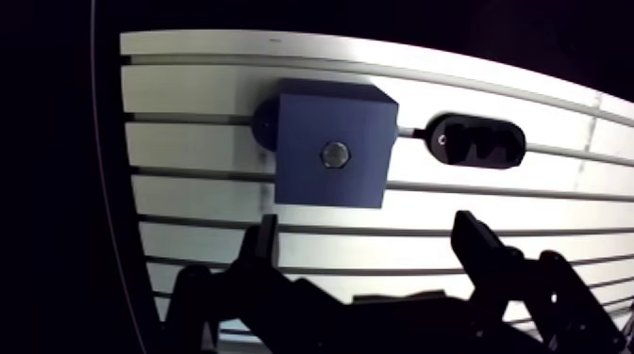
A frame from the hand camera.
Q: Point to a blue square block.
A: (311, 141)
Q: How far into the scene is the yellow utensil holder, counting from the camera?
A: No yellow utensil holder visible
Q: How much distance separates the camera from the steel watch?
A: Not visible
Q: How far is the black oval holder from me, looking through this camera?
A: ~272 millimetres
Q: How far off is the spot at pixel (417, 272) from whoever took this picture?
A: ~367 millimetres
Q: Tell me how far into the scene the spot at pixel (412, 269) sits, measured from the camera.
A: ~365 millimetres
